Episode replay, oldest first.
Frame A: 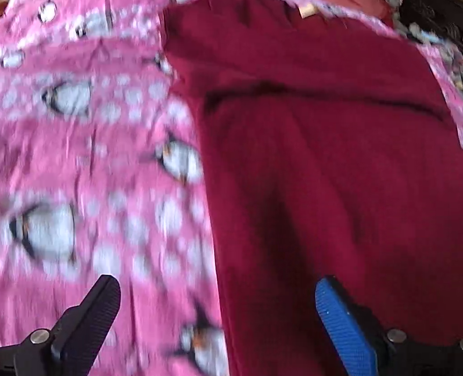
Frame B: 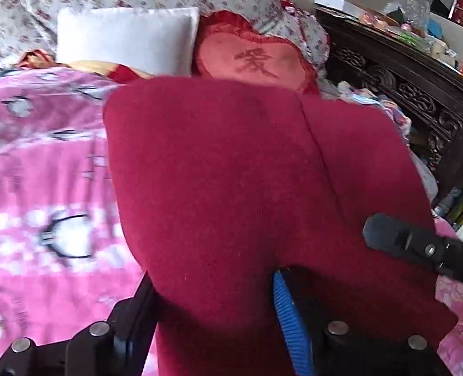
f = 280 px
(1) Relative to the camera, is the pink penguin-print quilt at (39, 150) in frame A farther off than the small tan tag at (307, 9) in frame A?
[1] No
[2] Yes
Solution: 1
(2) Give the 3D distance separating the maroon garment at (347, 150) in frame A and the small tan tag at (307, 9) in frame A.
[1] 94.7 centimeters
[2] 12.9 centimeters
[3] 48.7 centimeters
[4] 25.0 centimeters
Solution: 4
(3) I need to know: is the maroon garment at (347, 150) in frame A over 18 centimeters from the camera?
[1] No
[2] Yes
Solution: 2
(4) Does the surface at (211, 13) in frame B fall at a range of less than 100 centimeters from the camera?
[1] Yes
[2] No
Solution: 1
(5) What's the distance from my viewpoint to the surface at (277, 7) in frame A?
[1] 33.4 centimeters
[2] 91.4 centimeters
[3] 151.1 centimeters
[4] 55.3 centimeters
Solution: 1
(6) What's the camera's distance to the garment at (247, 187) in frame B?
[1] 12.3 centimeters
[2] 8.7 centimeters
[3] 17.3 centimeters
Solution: 1
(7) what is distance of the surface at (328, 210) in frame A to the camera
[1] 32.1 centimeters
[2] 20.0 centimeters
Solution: 2
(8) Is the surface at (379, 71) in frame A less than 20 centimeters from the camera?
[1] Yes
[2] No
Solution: 2
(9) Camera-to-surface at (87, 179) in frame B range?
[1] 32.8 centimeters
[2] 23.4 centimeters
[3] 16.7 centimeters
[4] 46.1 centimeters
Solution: 2
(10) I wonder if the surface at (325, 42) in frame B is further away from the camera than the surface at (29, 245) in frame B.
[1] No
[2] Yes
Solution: 2
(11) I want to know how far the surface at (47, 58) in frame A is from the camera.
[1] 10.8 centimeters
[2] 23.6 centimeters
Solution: 2
